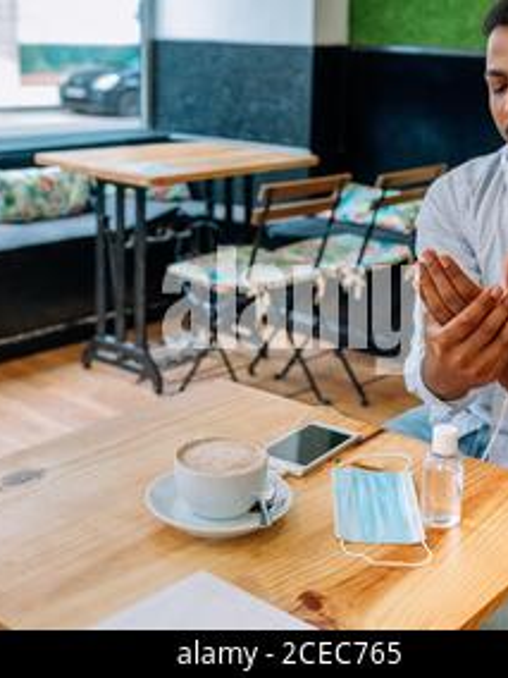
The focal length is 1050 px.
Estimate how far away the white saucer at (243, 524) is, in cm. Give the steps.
Opposite edges: (145, 504), (293, 502)
Physical size ≈ 17.2 cm
Size in pixels = sqrt((293 - 145)^2 + (504 - 502)^2) = 148 px
Distance = focal length * physical size / size in pixels = 1050 * 17.2 / 148 = 122.0 cm
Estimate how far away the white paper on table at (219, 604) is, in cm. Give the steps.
Opposite edges: (96, 628), (314, 628)
Physical size ≈ 21.7 cm
Size in pixels = 314 - 96 = 218 px
Distance = focal length * physical size / size in pixels = 1050 * 21.7 / 218 = 104.5 cm
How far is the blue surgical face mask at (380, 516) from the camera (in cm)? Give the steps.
Opposite edges: (380, 453), (380, 565)
Physical size ≈ 13.7 cm
Size in pixels = 565 - 453 = 112 px
Distance = focal length * physical size / size in pixels = 1050 * 13.7 / 112 = 128.4 cm
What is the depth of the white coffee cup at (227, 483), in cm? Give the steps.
Opposite edges: (173, 475), (269, 475)
Physical size ≈ 11.1 cm
Size in pixels = 269 - 173 = 96 px
Distance = focal length * physical size / size in pixels = 1050 * 11.1 / 96 = 121.4 cm
